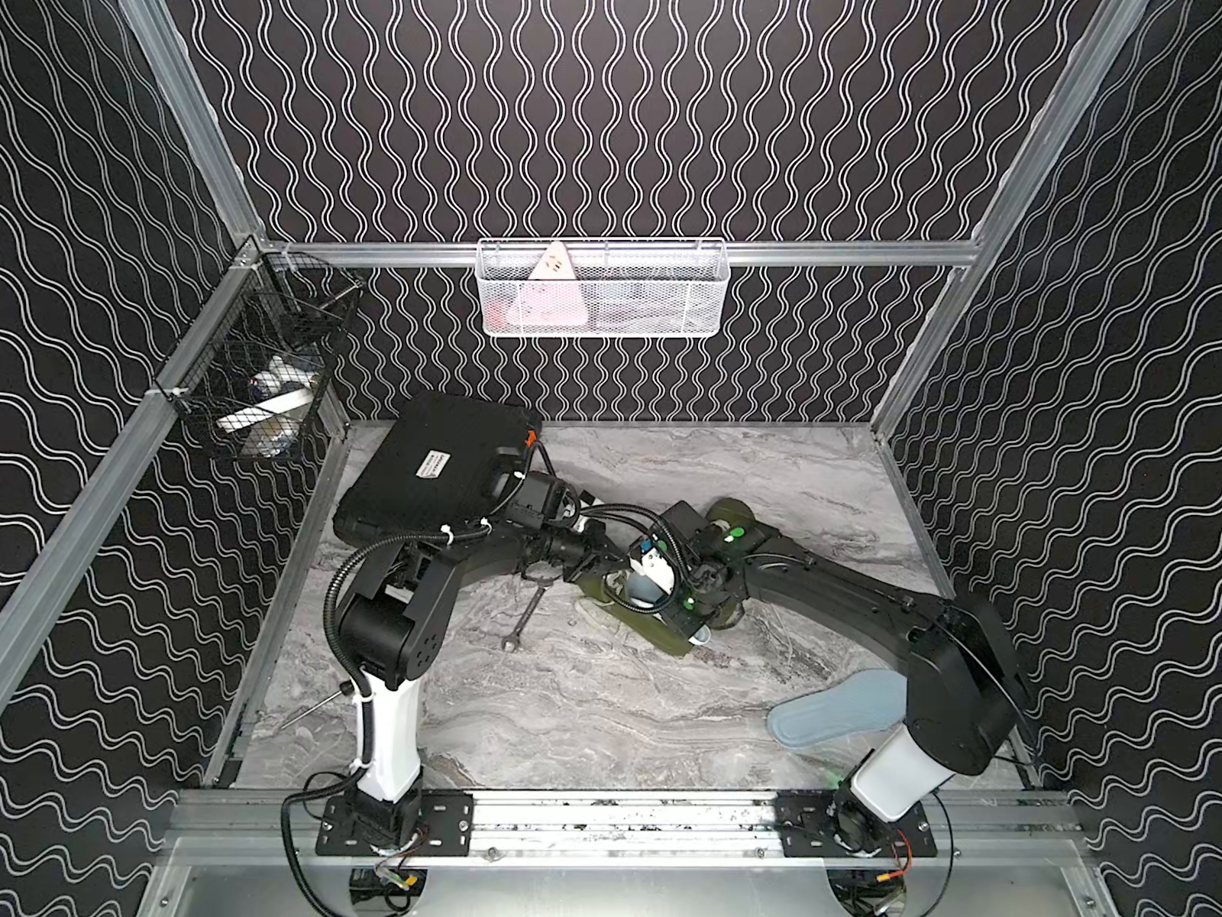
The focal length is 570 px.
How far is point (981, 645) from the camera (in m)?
0.49
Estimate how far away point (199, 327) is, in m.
0.80
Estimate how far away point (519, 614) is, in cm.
95.3
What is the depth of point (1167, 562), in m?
0.63
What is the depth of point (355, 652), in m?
0.54
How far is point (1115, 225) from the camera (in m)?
0.71
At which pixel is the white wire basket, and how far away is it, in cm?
(621, 288), 130.2 cm
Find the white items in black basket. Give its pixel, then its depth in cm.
(281, 389), 86.8 cm
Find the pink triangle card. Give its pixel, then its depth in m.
(552, 294), 0.880 m
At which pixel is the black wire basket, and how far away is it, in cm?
(253, 366), 96.2 cm
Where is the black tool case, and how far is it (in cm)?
(431, 475), 104.8 cm
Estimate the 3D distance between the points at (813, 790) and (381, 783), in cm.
57.2
